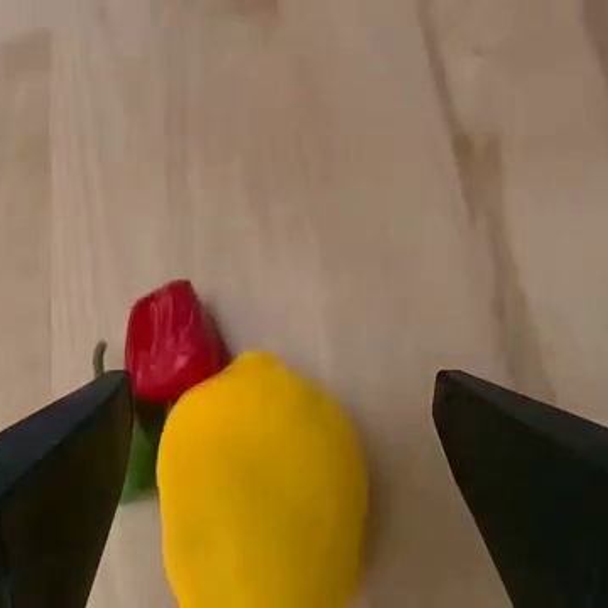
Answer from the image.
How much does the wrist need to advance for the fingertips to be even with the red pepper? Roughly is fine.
39 millimetres.
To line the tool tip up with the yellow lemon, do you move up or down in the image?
Down.
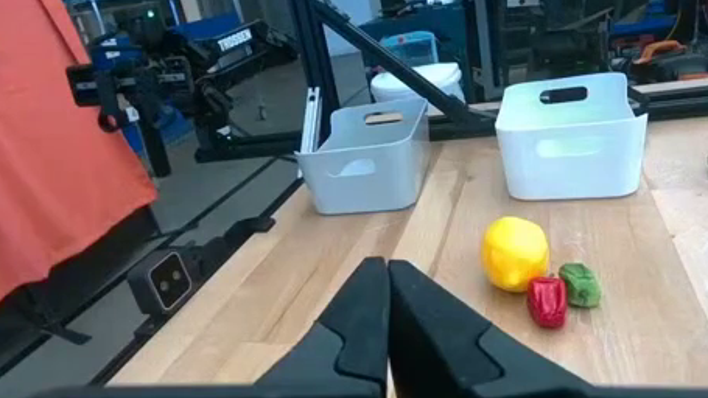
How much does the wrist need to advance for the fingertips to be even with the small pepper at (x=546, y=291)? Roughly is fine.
206 millimetres.
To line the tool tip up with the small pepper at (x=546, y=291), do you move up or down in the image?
Down.
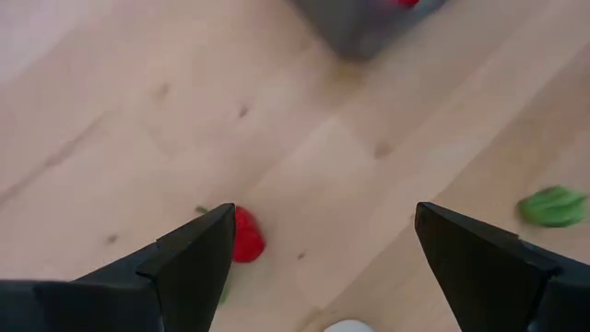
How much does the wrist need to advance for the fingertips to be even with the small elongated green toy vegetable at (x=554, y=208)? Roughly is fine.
90 millimetres.
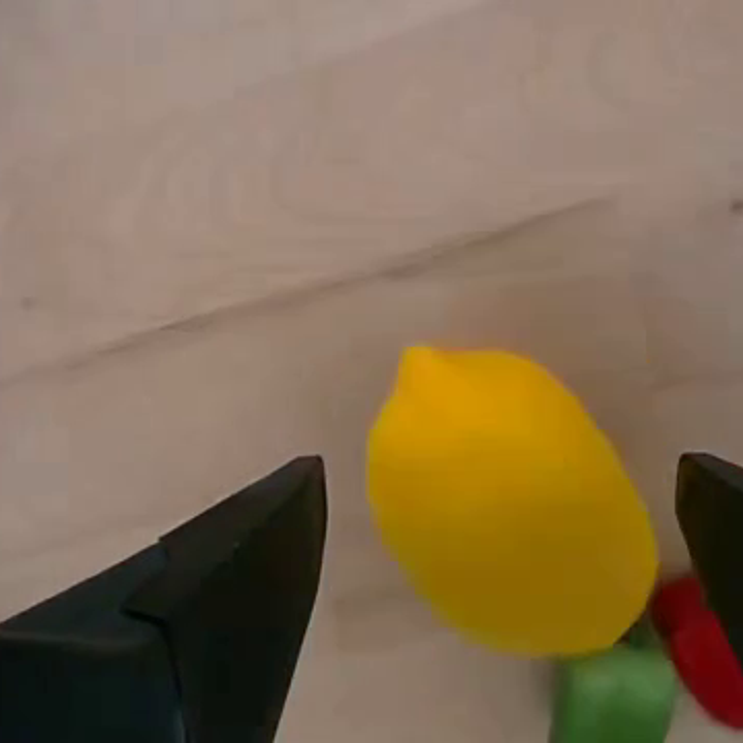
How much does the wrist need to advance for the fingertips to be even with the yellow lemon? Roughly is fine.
8 millimetres.
